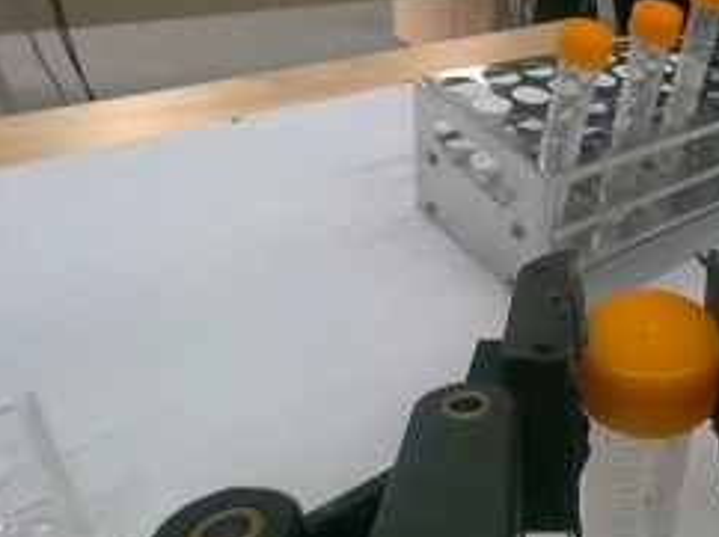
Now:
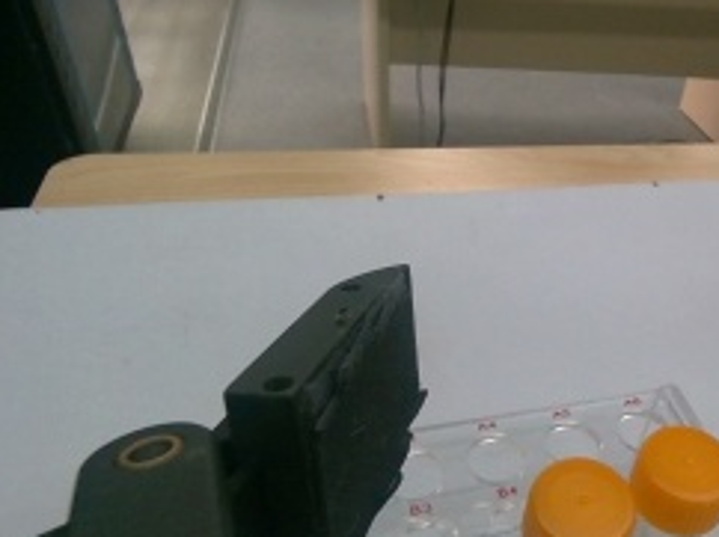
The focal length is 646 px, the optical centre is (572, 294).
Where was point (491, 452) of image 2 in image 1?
out of view
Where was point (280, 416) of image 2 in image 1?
on the gripper
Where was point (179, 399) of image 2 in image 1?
out of view
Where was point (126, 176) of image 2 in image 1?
out of view
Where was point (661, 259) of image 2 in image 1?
[229, 209]
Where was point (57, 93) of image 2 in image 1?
out of view
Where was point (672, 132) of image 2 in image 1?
hidden
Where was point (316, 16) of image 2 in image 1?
out of view
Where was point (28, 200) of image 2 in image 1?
out of view
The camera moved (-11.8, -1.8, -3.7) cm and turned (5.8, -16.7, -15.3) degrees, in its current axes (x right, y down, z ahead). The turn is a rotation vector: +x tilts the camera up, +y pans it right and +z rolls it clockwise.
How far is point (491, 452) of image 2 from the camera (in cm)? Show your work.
Match in image 1: out of view, so can't triangulate
Depth ≈ 18.7 cm
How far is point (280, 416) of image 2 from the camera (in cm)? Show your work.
Match in image 1: it moves with the camera, so can't triangulate
Depth ≈ 6.7 cm
